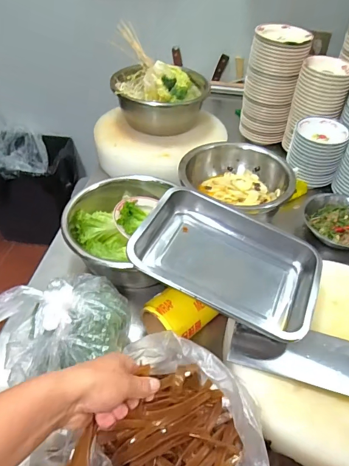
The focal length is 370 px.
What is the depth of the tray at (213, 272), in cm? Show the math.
Opposite edges: (137, 229), (312, 317)
Actual size ≈ 34.8 cm
Size in pixels = √((312 - 137)² + (317 - 229)²) = 196 px
Depth = focal length · actual size / size in pixels = 370 · 34.8 / 196 = 65.7 cm
